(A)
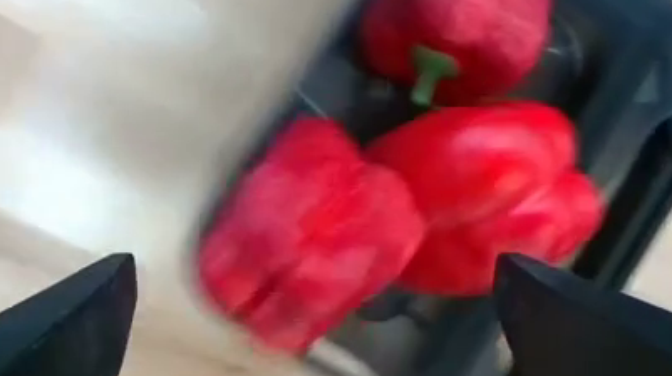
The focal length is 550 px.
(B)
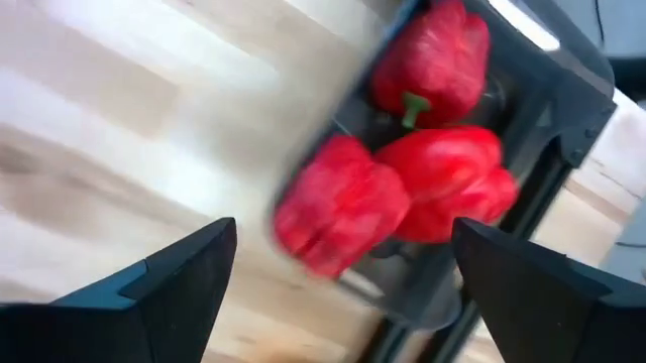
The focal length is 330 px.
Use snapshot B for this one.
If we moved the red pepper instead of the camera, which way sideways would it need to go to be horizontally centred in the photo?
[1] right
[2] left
2
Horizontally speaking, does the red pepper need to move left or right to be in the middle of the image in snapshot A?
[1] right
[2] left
2
